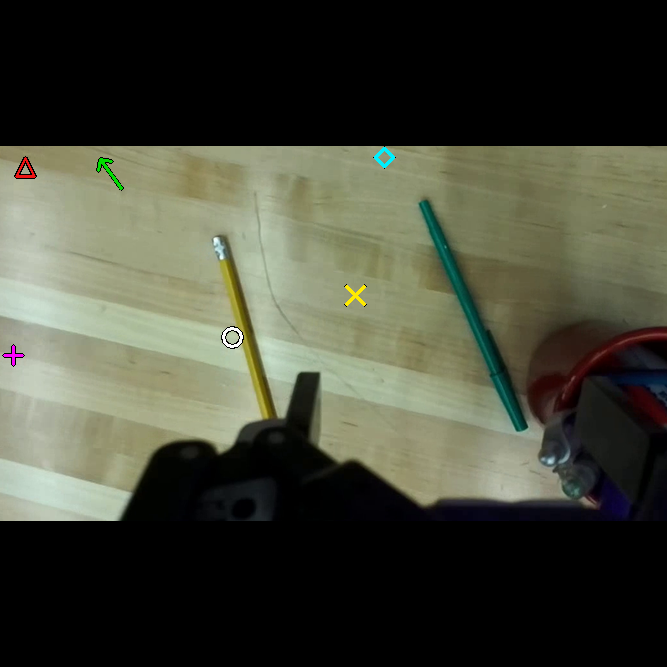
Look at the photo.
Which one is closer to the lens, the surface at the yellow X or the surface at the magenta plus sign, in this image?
surface at the yellow X
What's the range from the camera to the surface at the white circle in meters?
0.320
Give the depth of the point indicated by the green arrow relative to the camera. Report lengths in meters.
0.320
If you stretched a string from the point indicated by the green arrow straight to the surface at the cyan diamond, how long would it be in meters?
0.185
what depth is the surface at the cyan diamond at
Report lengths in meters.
0.288
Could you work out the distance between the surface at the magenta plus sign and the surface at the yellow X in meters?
0.249
